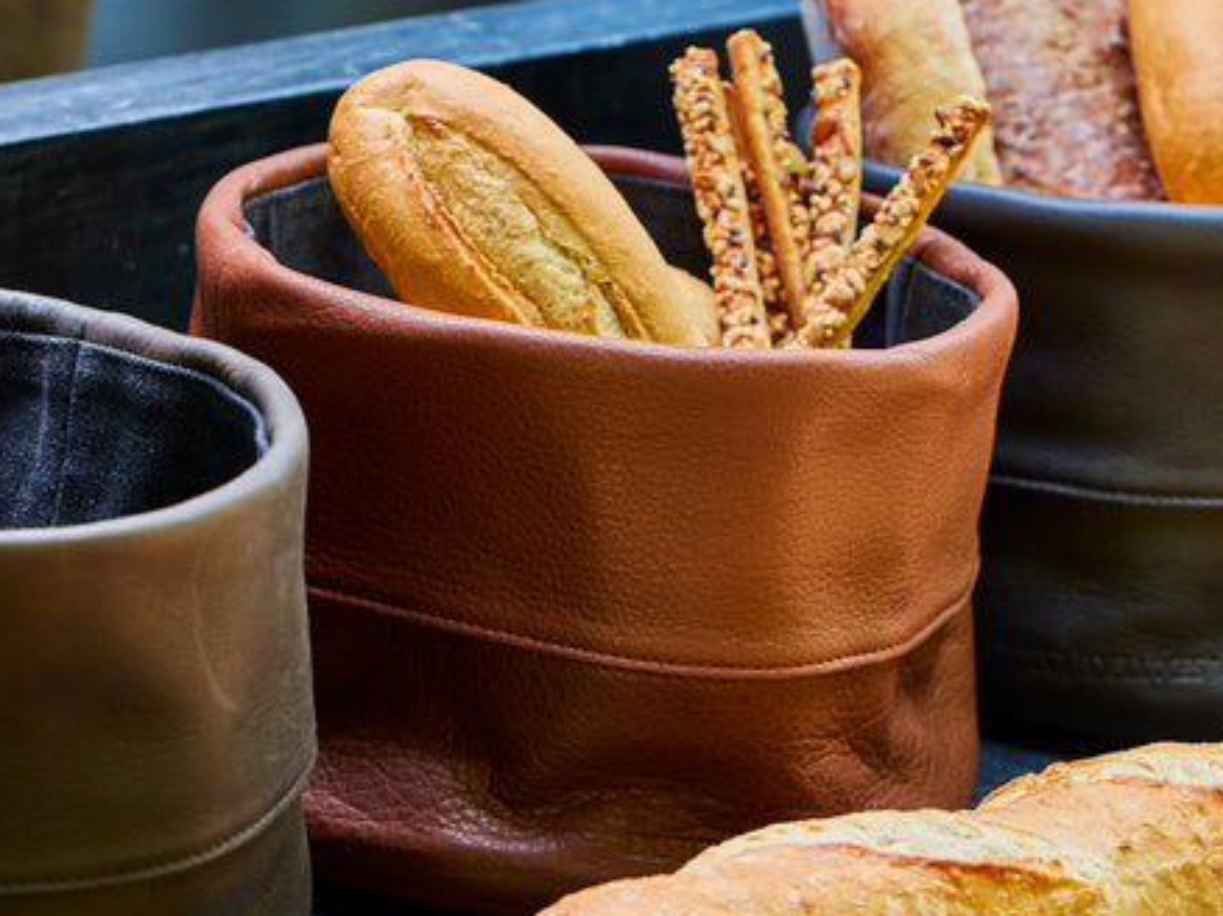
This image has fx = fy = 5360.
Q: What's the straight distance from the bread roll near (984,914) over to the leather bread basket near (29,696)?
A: 0.24 meters.
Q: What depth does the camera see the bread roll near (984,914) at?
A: 1.30 meters.
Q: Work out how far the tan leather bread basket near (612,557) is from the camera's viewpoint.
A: 1.35 meters.
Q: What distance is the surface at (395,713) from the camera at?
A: 1.39 meters.
